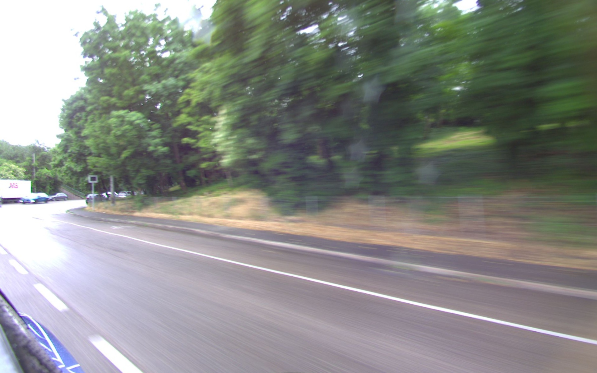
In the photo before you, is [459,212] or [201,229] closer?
[459,212]

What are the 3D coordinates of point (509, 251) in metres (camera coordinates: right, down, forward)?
(4.67, 1.39, 6.73)

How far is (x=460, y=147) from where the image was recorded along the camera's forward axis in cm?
1679

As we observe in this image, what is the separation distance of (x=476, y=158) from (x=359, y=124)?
5396 millimetres

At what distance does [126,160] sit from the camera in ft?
68.4

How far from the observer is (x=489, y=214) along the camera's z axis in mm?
7860

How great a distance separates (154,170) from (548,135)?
20374 millimetres

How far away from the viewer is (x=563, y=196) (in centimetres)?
744

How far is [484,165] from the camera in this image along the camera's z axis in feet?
35.4

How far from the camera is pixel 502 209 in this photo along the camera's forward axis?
7835 mm

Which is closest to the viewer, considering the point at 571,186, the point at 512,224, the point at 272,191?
the point at 512,224

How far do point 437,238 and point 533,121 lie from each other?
11.9ft

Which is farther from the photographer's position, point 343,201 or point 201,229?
point 201,229

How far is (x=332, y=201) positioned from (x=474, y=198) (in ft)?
14.9

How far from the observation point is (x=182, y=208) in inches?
709

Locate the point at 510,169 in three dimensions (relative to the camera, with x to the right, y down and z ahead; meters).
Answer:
(6.98, -0.49, 10.01)

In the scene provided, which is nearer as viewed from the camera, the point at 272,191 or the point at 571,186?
the point at 571,186

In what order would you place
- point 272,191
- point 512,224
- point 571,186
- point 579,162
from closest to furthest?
point 512,224
point 571,186
point 579,162
point 272,191

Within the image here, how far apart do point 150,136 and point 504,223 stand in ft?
73.4

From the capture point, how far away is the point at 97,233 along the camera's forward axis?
1288cm

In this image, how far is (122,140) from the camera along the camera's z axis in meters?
19.4

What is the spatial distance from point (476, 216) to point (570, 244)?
1.98 metres

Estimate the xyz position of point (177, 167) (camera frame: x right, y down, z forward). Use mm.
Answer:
(-8771, -1327, 23269)
